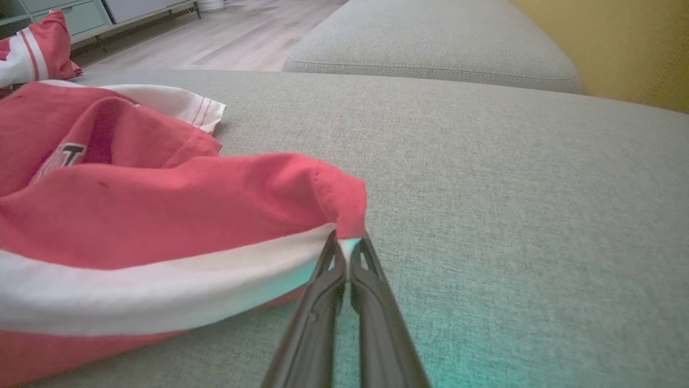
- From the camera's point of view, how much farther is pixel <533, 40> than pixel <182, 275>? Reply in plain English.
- The camera's distance to pixel <533, 40> is greater than its distance to pixel <182, 275> by 0.383 metres.
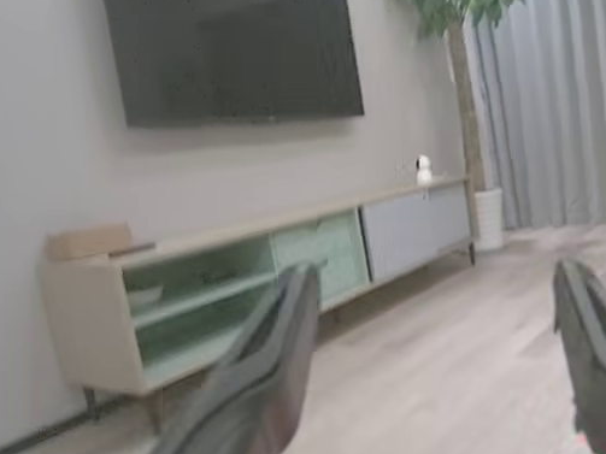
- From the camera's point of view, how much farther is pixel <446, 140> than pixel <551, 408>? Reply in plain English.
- The camera's distance to pixel <446, 140> is greater than its distance to pixel <551, 408> by 2.221 metres.
